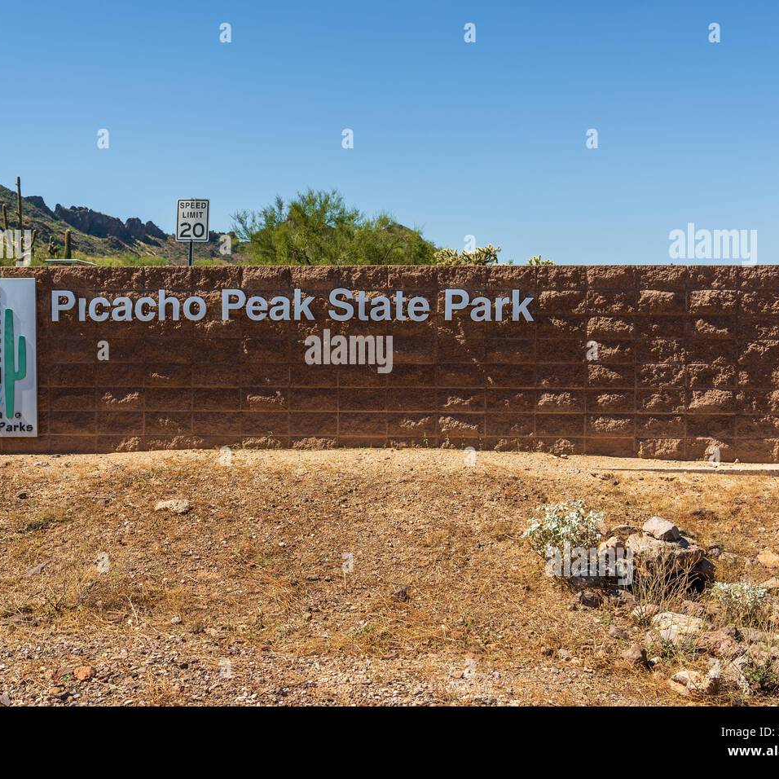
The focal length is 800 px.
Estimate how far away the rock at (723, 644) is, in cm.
649.6
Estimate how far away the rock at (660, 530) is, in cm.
841.0
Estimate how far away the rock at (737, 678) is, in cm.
598.4
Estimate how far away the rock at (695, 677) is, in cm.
600.8
